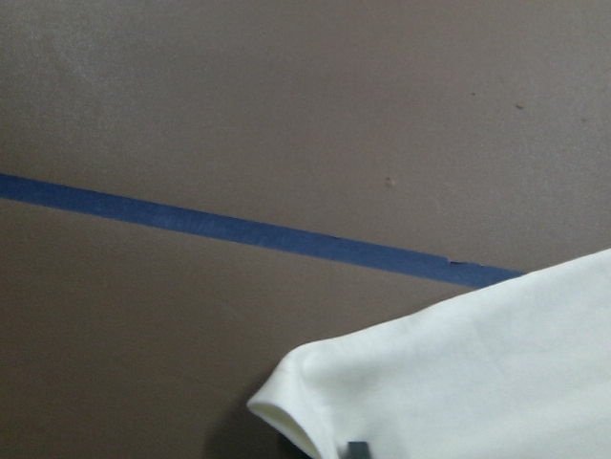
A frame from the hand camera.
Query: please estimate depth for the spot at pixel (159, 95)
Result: ~19.4 cm
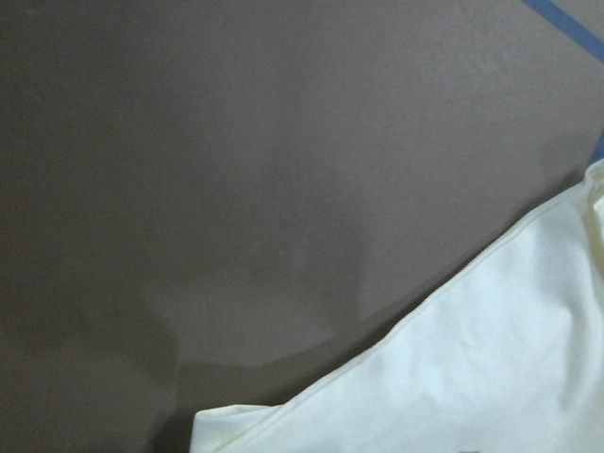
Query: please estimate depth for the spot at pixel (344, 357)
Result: ~21.7 cm
